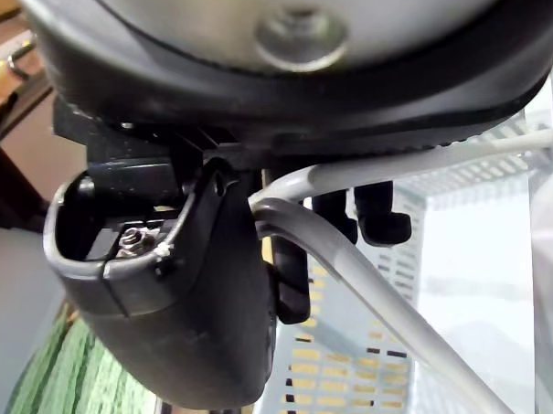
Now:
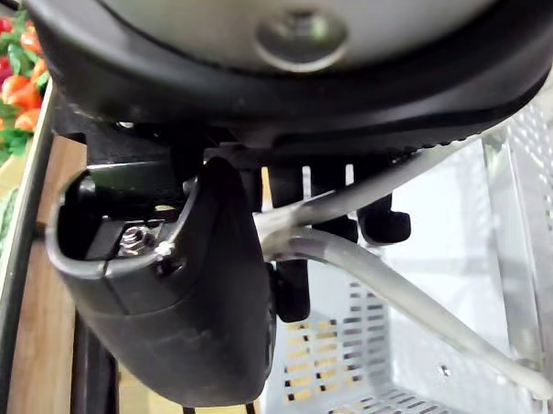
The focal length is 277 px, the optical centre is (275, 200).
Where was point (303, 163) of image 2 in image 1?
on the gripper
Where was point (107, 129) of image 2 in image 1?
on the gripper
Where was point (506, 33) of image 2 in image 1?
on the gripper
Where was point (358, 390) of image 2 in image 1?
out of view
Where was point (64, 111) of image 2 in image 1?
on the gripper
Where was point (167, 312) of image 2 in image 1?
on the gripper
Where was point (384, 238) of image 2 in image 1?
on the gripper
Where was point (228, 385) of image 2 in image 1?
on the gripper
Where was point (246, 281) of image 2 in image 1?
on the gripper
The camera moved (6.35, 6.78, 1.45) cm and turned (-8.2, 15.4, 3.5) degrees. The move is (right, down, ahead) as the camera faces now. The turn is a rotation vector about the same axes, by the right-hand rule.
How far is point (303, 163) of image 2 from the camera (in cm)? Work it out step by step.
Same point in image 1: it moves with the camera, so can't triangulate
Depth by eye ≈ 10.2 cm
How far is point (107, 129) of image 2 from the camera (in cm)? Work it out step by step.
Same point in image 1: it moves with the camera, so can't triangulate
Depth by eye ≈ 6.1 cm
